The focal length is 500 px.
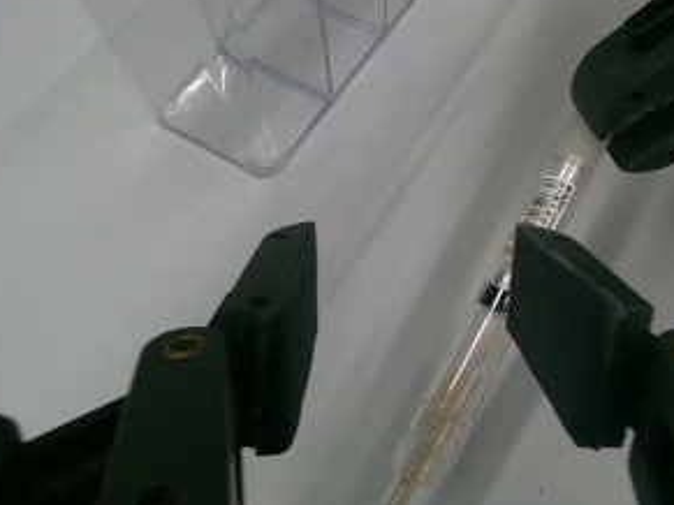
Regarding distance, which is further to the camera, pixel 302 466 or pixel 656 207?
pixel 656 207

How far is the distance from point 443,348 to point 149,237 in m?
0.11

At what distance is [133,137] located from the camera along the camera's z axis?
0.669 feet

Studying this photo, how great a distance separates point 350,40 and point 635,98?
5.30 inches

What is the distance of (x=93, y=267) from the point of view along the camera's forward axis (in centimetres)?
18.3

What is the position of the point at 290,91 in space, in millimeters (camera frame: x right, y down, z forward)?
(-18, -65, 207)

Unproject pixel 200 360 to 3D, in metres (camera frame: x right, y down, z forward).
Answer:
(-0.019, 0.015, 0.071)

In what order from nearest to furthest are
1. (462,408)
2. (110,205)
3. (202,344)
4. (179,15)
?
(202,344), (462,408), (110,205), (179,15)

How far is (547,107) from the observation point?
0.640ft

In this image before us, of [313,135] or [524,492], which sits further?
[313,135]

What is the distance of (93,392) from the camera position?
6.49 inches

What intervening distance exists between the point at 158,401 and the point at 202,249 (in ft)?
0.40

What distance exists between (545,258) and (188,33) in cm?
19.7

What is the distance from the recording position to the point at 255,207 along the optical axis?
187 mm

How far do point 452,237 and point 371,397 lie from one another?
0.203 ft

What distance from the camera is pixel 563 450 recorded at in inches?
5.69

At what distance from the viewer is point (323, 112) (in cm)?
20.1

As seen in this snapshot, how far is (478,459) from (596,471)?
35mm

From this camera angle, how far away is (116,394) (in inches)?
6.45

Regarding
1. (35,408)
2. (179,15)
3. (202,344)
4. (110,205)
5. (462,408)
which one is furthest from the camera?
(179,15)

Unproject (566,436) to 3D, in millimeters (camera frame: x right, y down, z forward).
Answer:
(70, 56, 146)

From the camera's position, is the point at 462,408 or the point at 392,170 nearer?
the point at 462,408

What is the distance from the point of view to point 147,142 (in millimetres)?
203
